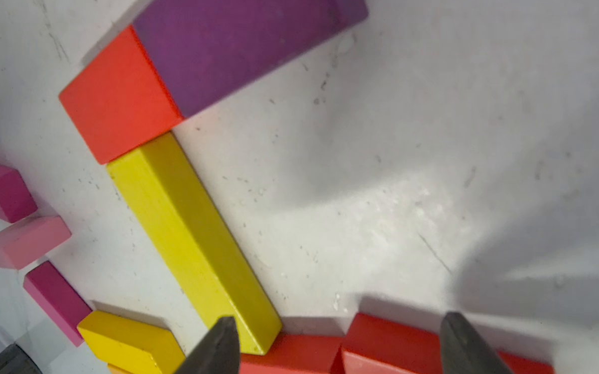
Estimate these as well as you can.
### Of the spot at <381, 204> and the spot at <497, 95>, which is a longer way from the camera?
(A) the spot at <497, 95>
(B) the spot at <381, 204>
B

### What distance separates the spot at <255, 205> from the camera?
(A) 8 cm
(B) 13 cm
B

### Camera distance of the spot at <433, 60>?
(A) 7 cm
(B) 3 cm
(C) 2 cm
A

### Estimate the distance between the camera and the spot at <406, 365>.
(A) 11 cm
(B) 23 cm
A

### Judging from the image, how far is the spot at <461, 63> from the spot at <406, 365>?
(A) 9 cm
(B) 22 cm
(C) 14 cm
A

### depth of the spot at <424, 336>
(A) 7 cm
(B) 11 cm
B

### For this image, determine the depth of the spot at <461, 63>.
(A) 12 cm
(B) 7 cm
B

